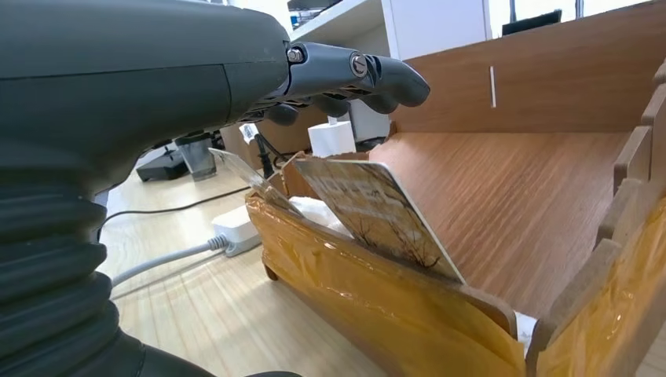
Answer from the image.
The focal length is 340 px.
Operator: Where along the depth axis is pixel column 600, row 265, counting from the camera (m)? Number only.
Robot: 0.084
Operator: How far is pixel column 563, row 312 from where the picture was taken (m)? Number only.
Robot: 0.080
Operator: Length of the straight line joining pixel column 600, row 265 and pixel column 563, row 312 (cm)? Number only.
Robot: 1.6
